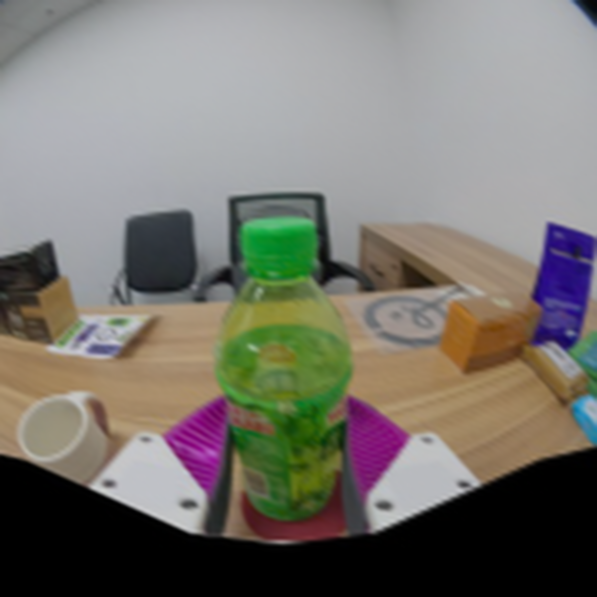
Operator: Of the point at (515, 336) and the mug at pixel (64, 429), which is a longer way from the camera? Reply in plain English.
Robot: Of the point at (515, 336) and the mug at pixel (64, 429), the one sitting further away is the point at (515, 336).
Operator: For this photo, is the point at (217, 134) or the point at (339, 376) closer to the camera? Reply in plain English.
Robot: The point at (217, 134) and the point at (339, 376) differ in depth, and the closer of them is the point at (339, 376).
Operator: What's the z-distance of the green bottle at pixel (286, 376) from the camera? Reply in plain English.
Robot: The green bottle at pixel (286, 376) lies at roughly 9.9 cm from the camera.
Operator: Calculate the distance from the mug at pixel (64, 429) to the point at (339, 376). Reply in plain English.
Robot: Straight-line distance, the mug at pixel (64, 429) to the point at (339, 376): 23.4 cm.
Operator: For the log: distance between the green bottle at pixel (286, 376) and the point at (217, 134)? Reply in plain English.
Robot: The point at (217, 134) lies at a distance from the green bottle at pixel (286, 376) of about 155.5 cm.
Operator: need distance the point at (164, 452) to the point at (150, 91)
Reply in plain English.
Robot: The segment joining the point at (164, 452) and the point at (150, 91) has a length of 175.3 cm.
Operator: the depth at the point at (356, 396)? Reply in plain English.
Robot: The range from the camera to the point at (356, 396) is 29.7 cm.
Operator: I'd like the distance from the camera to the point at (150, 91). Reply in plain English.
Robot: Looking through the camera, the point at (150, 91) is about 112.5 cm away.
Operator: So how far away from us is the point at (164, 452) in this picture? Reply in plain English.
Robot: The depth at the point at (164, 452) is 8.4 cm.
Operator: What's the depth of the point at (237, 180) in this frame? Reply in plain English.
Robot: In camera coordinates, the point at (237, 180) has a depth of 142.4 cm.
